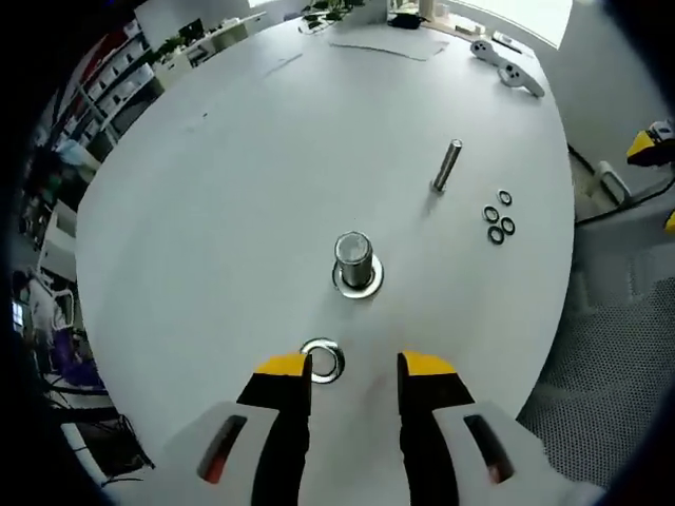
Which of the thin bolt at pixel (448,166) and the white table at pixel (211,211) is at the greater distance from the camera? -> the white table
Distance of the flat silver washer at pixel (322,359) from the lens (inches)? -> 6.1 inches
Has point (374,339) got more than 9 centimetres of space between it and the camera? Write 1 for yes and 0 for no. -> 1
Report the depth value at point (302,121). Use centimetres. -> 23.8 centimetres
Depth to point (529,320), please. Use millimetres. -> 150 millimetres
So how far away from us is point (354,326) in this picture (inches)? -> 6.4 inches
